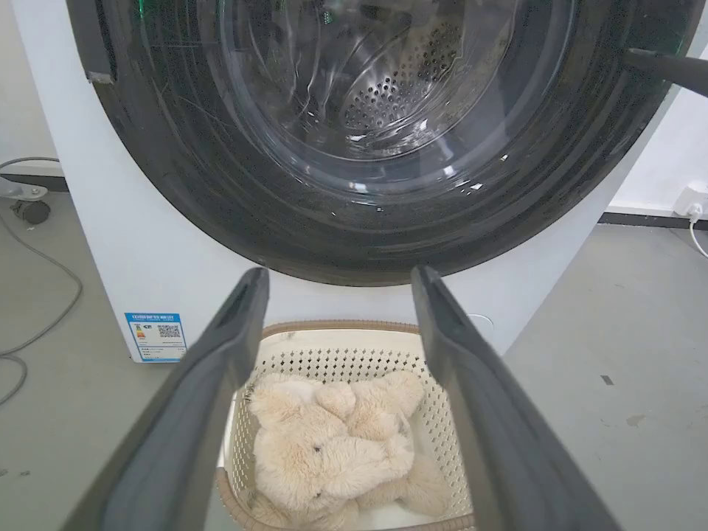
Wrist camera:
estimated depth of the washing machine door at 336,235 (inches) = 16
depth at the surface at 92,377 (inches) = 22
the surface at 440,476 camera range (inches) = 19
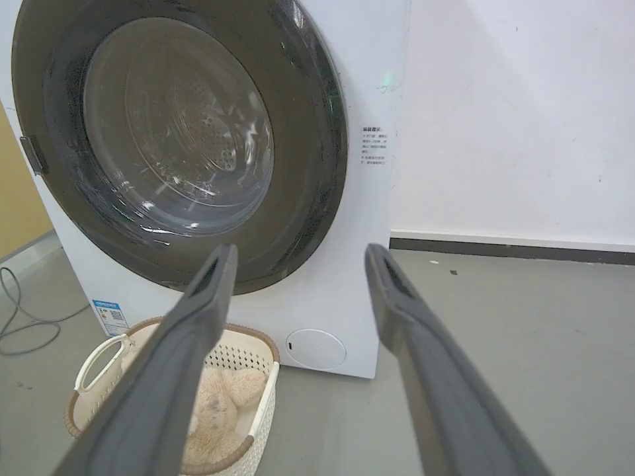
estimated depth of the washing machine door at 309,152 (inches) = 16
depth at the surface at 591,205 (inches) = 36
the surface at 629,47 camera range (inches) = 29
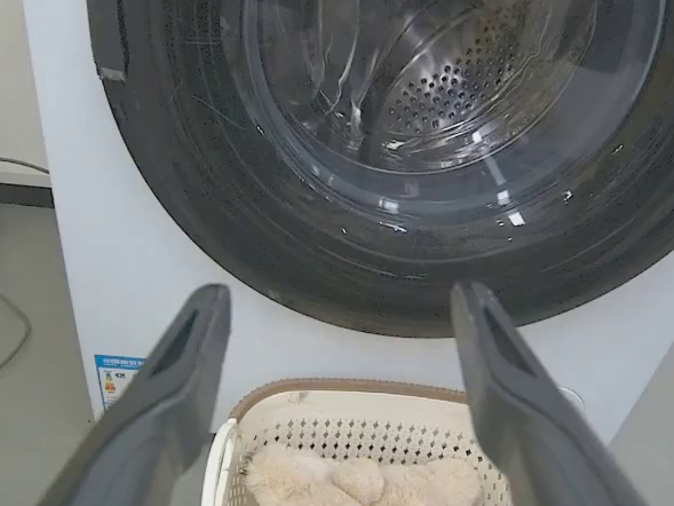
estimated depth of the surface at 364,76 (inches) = 19
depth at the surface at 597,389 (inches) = 24
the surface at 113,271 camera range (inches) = 21
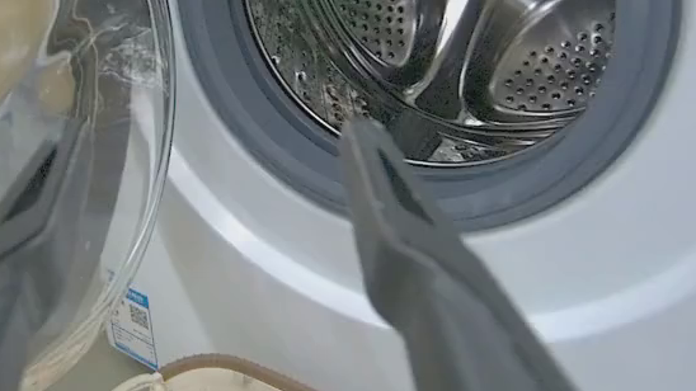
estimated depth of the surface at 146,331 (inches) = 28
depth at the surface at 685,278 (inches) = 17
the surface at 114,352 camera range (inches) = 31
